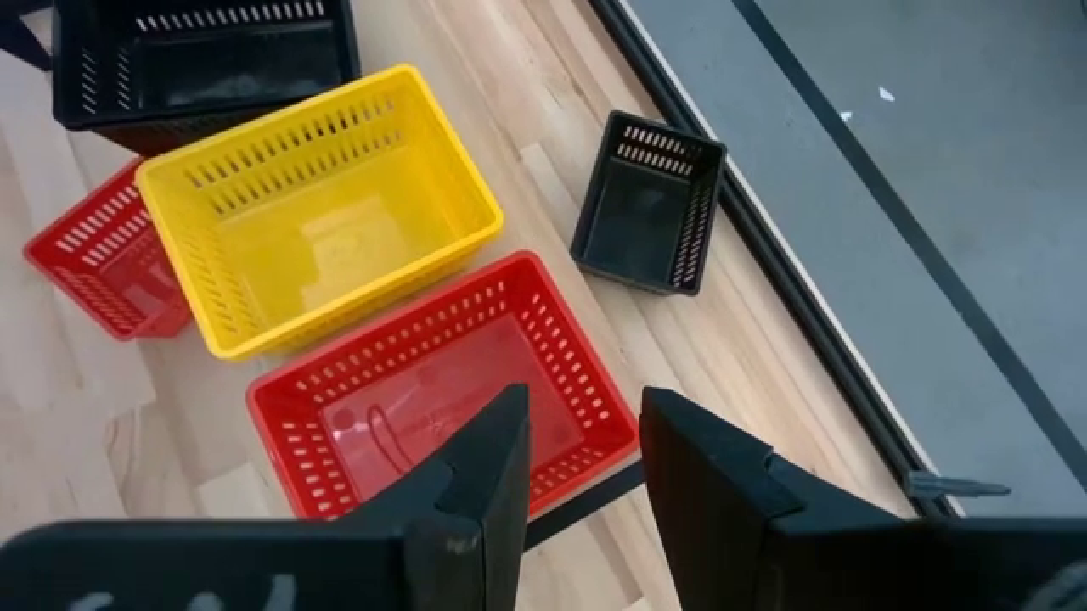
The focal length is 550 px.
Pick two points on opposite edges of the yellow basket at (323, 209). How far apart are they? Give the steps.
True size ≈ 15.2 cm
Opposite edges: (178, 273), (464, 149)
Size in the image = √((464 − 178)² + (273 − 149)²) = 312 px
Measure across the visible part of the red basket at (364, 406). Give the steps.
True size ≈ 15.2 cm
Opposite edges: (290, 499), (591, 350)
Size in the image = √((591 − 290)² + (499 − 350)²) = 336 px
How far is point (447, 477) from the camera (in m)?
0.067
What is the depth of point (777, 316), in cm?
51.9
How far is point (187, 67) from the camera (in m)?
0.358
